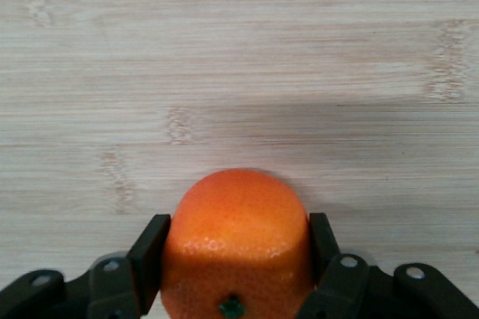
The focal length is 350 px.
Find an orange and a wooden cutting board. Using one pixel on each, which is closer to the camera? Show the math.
Orange: pixel (237, 252), depth ≈ 12.4 cm
Wooden cutting board: pixel (370, 70), depth ≈ 15.8 cm
Compare the depths: 12.4 < 15.8
Closer to the camera: orange
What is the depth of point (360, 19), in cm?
15.3
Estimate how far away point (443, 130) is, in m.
0.16
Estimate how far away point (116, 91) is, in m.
0.16
